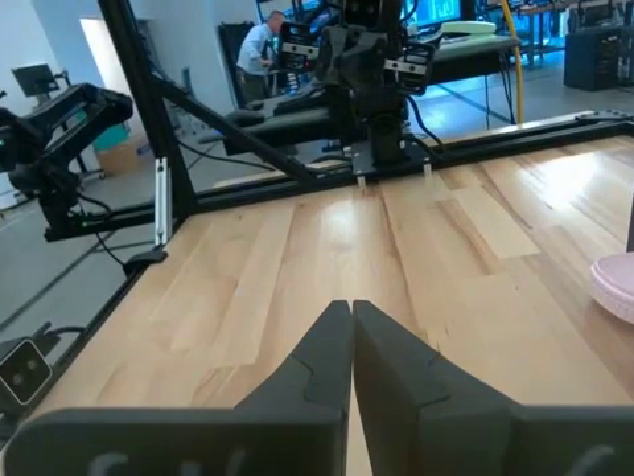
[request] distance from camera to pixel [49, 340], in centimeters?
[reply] 41.1 cm.
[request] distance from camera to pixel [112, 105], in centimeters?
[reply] 82.6 cm.
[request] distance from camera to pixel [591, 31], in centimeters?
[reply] 354.6 cm.
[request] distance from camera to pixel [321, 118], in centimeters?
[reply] 102.0 cm.
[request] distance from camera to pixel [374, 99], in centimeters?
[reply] 66.0 cm.
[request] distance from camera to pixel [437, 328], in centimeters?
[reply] 35.0 cm.
